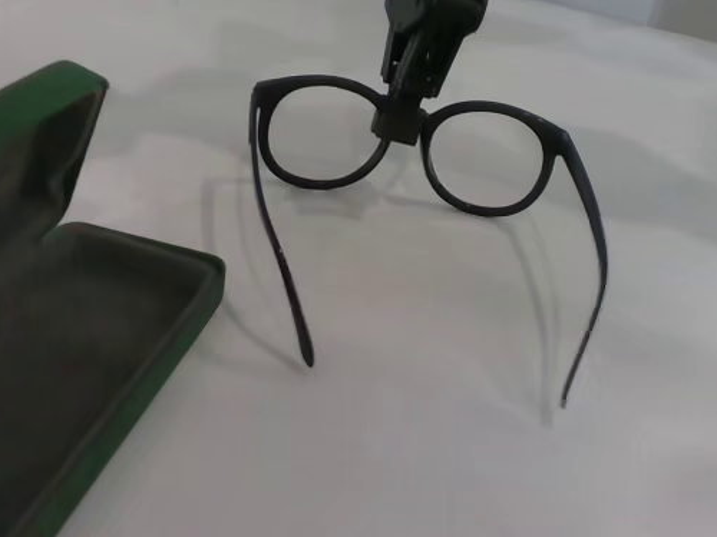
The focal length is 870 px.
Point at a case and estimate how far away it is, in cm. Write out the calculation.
Pixel: (53, 367)
Edge pixels: (74, 65), (74, 509)
Size in the image = 509 - 65 = 444 px
True size ~ 13.4 cm
Distance from the camera = focal length * true size / size in the image = 870 * 13.4 / 444 = 26.3 cm
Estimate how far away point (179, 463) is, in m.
0.251
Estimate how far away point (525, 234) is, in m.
0.409
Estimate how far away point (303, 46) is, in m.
0.595
